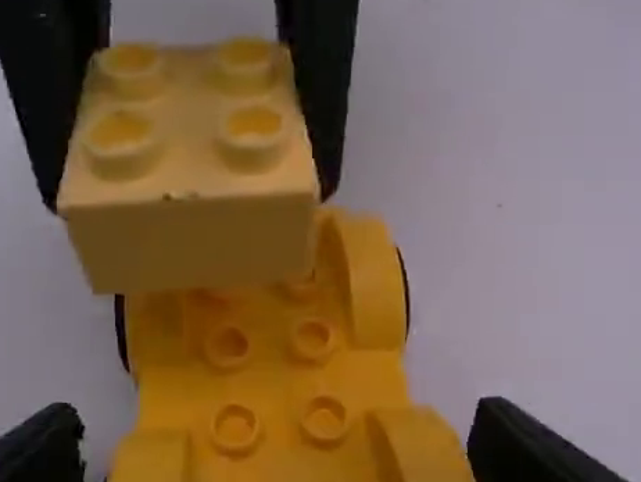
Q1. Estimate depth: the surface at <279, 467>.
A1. Approximately 0.089 m.

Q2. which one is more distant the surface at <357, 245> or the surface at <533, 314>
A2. The surface at <533, 314> sits farther back.

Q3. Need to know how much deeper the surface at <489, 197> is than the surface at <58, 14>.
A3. Approximately 0.106 m.

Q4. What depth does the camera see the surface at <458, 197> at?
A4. Roughly 0.174 m from the viewpoint.

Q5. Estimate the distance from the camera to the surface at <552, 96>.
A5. 0.219 m.

